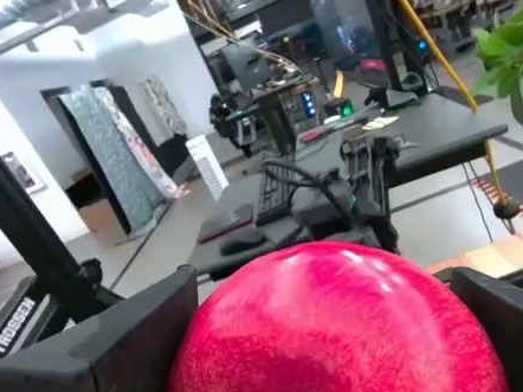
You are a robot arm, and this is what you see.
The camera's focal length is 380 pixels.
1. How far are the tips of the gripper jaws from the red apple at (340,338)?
3.8 centimeters
